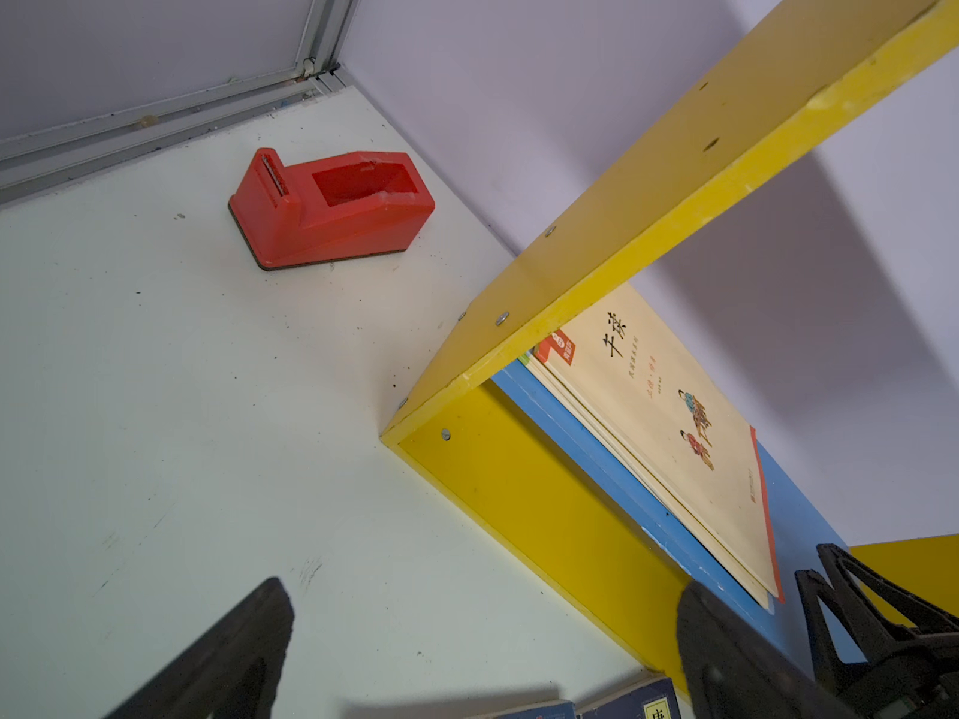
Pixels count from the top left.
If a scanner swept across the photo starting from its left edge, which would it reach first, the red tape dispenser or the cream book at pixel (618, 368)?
The red tape dispenser
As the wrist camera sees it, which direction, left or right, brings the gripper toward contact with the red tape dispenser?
Left
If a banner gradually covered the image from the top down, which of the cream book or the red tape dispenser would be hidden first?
The red tape dispenser
